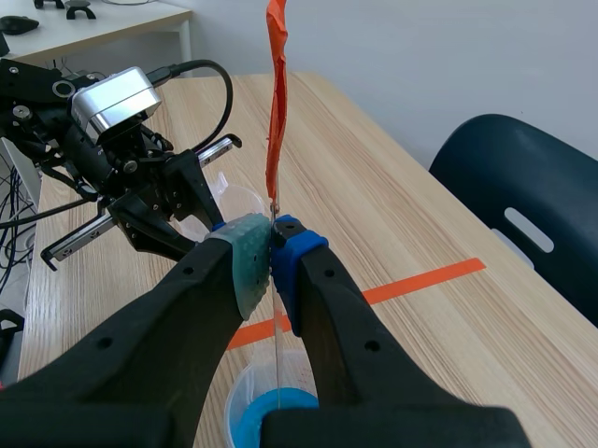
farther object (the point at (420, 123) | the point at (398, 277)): the point at (420, 123)
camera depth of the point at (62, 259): 24.6 cm
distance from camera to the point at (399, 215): 55.6 cm
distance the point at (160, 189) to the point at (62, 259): 8.1 cm
